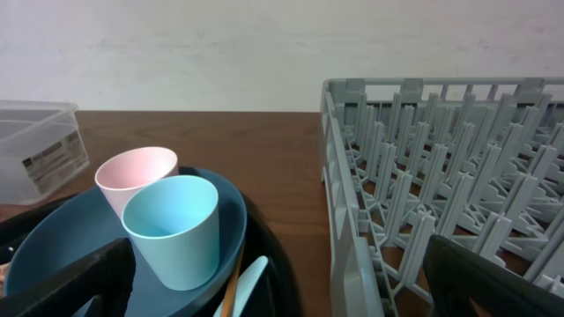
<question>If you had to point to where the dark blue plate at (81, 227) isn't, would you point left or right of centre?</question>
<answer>Right</answer>
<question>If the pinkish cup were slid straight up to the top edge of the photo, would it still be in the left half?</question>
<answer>Yes</answer>
